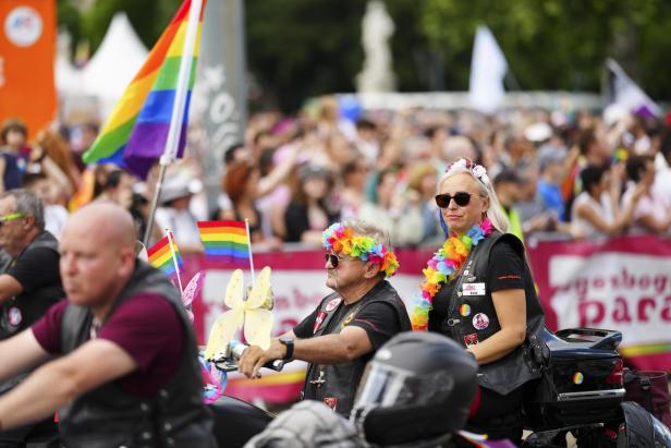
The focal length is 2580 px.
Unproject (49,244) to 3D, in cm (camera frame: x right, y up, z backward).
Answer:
(-153, -11, -1379)

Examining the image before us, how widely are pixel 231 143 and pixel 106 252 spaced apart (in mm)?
18011

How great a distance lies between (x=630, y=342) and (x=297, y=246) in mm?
3390

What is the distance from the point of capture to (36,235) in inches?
550

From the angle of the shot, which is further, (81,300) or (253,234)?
(253,234)

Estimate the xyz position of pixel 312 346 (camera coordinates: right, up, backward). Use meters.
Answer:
(-0.10, -0.53, -11.16)

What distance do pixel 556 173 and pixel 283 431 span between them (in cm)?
1896

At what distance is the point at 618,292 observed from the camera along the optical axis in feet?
79.2

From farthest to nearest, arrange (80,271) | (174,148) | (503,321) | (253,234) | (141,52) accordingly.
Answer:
(141,52), (253,234), (174,148), (503,321), (80,271)

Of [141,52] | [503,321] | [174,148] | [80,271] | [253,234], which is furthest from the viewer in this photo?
[141,52]

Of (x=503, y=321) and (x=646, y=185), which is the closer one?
(x=503, y=321)

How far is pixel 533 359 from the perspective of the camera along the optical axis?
494 inches

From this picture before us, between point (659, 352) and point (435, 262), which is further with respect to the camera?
point (659, 352)

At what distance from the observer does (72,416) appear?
928 centimetres

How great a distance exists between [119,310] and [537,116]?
40.6m

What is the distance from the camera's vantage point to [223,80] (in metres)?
27.1

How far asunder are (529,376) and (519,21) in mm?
66686

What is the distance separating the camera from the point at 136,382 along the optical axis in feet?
29.8

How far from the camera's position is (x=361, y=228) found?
1246 cm

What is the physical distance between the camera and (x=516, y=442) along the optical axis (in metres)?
12.7

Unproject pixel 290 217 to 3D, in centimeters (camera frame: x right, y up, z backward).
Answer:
(-43, 6, -2436)

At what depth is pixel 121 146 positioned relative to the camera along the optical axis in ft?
58.1

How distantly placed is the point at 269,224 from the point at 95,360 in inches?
617
